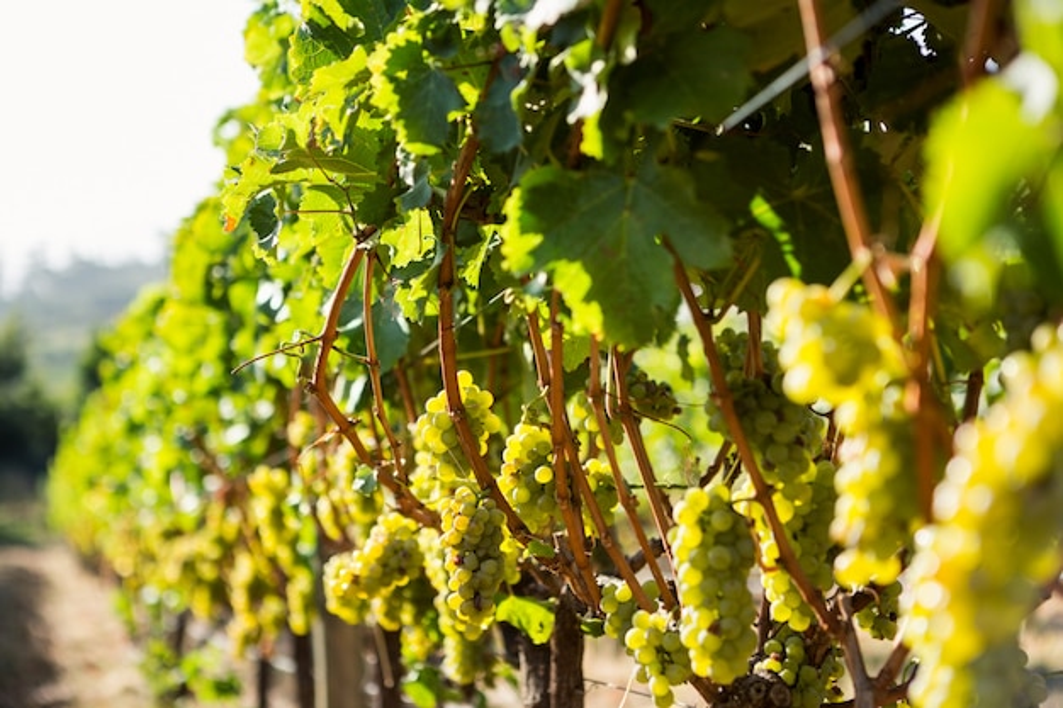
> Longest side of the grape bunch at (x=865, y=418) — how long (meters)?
0.162m
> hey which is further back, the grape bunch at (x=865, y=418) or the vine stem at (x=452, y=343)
The vine stem
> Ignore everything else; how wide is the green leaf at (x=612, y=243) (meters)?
0.144m
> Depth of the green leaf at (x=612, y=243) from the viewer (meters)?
1.123m
